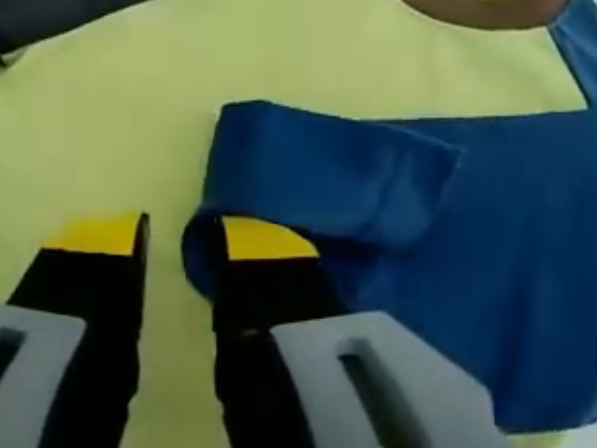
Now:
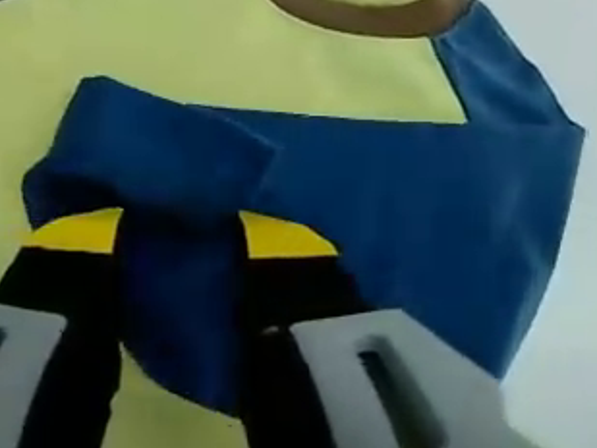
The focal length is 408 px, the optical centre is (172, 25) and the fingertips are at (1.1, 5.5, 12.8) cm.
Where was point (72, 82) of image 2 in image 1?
[209, 106]
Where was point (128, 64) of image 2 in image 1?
[256, 79]
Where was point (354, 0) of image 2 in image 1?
out of view
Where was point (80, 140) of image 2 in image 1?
[243, 170]
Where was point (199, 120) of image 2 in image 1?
[379, 134]
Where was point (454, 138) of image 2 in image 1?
[580, 123]
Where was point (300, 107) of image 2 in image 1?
[446, 110]
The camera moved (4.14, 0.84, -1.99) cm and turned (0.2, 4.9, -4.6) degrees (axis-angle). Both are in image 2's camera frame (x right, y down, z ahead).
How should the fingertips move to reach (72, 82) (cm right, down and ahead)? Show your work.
Match in image 1: (209, 106)
Lens distortion: small
Corrected for the turn = (209, 106) rotated by (-0.2, -4.9, 4.6) degrees = (167, 109)
Shift in x = 167 - 72 = 95 px
Pixels from centre = 167 - 172 = -5 px
Depth = (focal length · move right - pixels from centre · move ahead) / shift = (408 · 4.14 - (-5) · (-1.99)) / 95 = (1689.12 - 9.95) / 95 = 1679.17 / 95 = 17.7 cm
Right of the camera ≈ -4.5 cm
Down from the camera ≈ 2.5 cm
Offset = (right, down, depth) - fingertips = (-4.5, 2.5, 17.7) - (1.1, 5.5, 12.8) = (-5.6, -3.0, 4.9) cm
Between the fingers? no
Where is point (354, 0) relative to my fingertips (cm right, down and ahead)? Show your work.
Match in image 1: out of view, so can't triangulate
Depth ≈ 18.9 cm
Right of the camera ≈ 9.1 cm
Down from the camera ≈ -1.2 cm
Offset = (right, down, depth) - fingertips = (9.1, -1.2, 18.9) - (1.1, 5.5, 12.8) = (8.0, -6.7, 6.1) cm
Between the fingers? no
